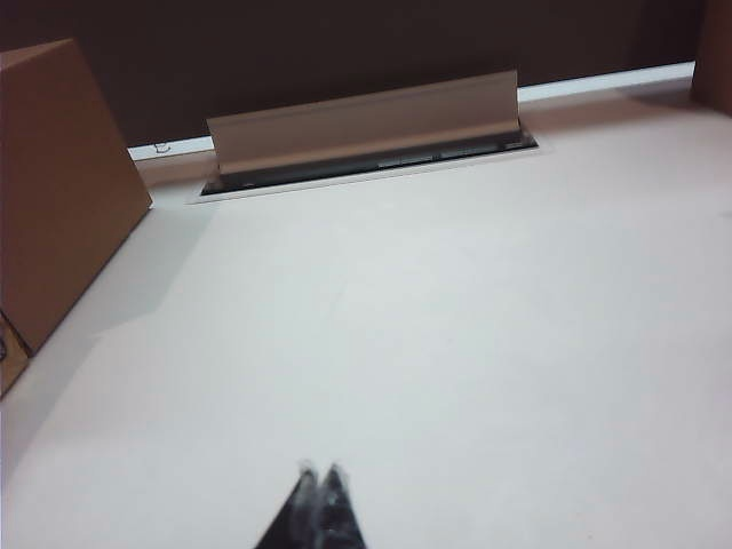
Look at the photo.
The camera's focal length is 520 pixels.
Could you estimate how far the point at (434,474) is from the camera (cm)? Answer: 25.9 cm.
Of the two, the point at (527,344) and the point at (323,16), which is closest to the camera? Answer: The point at (527,344).
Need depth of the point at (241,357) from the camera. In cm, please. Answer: 35.1 cm.
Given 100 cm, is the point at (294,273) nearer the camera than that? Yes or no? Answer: Yes.
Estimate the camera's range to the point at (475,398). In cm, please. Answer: 29.4 cm.
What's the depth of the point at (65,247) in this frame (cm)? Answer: 42.7 cm.
